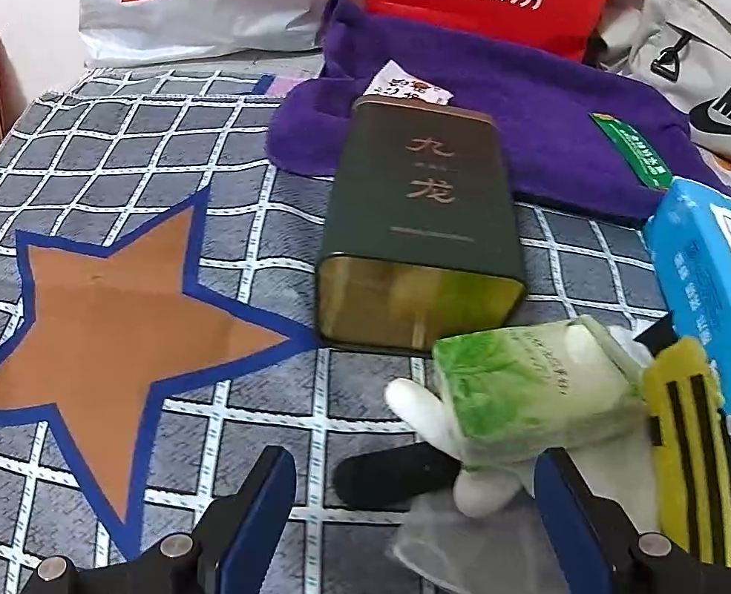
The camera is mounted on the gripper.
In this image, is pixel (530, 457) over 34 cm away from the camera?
Nope.

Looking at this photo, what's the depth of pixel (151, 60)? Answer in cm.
34.6 cm.

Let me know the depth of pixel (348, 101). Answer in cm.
28.4 cm.

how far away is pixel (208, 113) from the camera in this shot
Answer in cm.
30.6 cm.

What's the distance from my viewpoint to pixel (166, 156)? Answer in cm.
27.4 cm.

